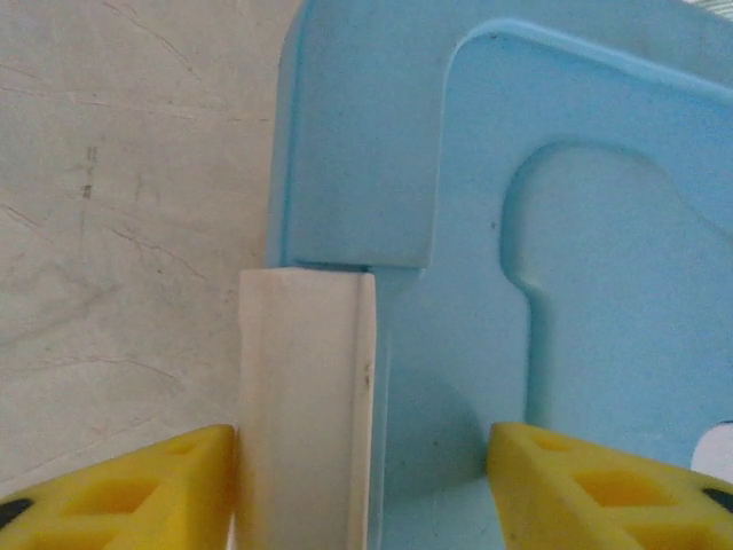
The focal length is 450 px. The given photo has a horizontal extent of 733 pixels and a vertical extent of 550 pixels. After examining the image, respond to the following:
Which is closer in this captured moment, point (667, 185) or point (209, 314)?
point (667, 185)

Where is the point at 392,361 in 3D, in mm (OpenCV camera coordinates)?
(6, 17, 88)

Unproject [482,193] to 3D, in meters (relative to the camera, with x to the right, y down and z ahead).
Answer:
(0.027, -0.018, 0.097)

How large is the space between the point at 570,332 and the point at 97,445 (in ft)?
0.731

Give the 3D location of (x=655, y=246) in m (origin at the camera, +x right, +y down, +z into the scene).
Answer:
(0.077, -0.008, 0.116)

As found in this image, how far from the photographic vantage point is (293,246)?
0.256ft

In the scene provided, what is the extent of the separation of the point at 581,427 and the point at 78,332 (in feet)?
0.714

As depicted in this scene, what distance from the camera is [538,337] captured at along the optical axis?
0.099 metres

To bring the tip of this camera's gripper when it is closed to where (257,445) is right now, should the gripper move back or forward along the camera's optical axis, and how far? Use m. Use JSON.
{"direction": "back", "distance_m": 0.017}

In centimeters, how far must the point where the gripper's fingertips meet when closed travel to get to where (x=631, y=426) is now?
6.9

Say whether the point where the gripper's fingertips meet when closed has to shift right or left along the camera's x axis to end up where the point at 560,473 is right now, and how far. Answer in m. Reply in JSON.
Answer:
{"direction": "right", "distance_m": 0.029}

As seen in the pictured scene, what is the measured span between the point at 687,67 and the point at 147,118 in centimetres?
22.3

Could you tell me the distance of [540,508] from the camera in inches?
2.68

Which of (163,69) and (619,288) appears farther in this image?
(163,69)

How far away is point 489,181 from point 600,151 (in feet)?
0.107

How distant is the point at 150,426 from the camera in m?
0.227

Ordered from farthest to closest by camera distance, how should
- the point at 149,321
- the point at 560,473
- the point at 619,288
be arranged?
the point at 149,321
the point at 619,288
the point at 560,473

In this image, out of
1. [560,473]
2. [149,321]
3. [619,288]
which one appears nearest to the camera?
[560,473]

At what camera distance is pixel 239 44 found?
0.795ft

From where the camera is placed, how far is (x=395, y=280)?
8.4 cm

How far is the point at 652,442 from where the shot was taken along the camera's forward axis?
0.113 m

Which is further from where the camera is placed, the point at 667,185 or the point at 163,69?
the point at 163,69

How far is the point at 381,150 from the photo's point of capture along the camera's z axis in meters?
0.082

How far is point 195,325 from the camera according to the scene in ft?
0.772

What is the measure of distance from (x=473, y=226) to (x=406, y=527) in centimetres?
6.3

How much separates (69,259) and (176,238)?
49 mm

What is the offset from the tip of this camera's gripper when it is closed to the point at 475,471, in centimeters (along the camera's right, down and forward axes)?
(2.4, 0.6, 0.1)
